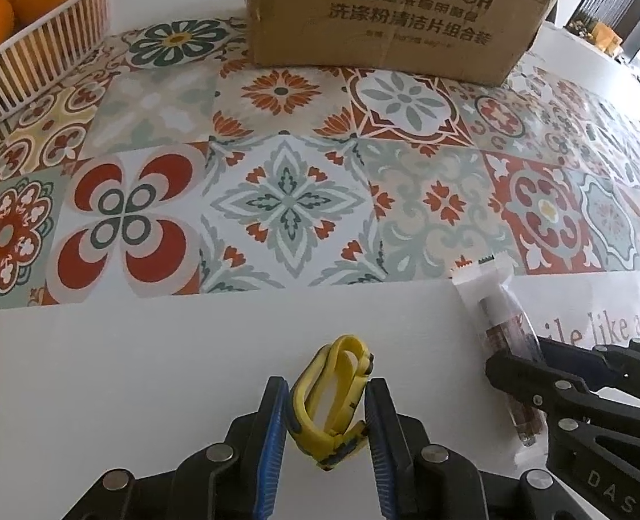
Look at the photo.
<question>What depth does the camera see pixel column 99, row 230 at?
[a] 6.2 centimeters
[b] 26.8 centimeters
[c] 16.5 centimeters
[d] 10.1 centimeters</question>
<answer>c</answer>
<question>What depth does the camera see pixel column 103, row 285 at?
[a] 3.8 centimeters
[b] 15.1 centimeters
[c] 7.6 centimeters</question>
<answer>b</answer>
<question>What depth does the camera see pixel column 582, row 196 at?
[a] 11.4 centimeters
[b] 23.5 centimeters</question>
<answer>b</answer>
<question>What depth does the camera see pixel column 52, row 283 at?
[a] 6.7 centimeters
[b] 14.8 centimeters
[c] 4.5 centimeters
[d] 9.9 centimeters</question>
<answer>b</answer>
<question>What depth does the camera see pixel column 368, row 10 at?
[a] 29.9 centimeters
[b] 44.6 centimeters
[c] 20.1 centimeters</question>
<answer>c</answer>
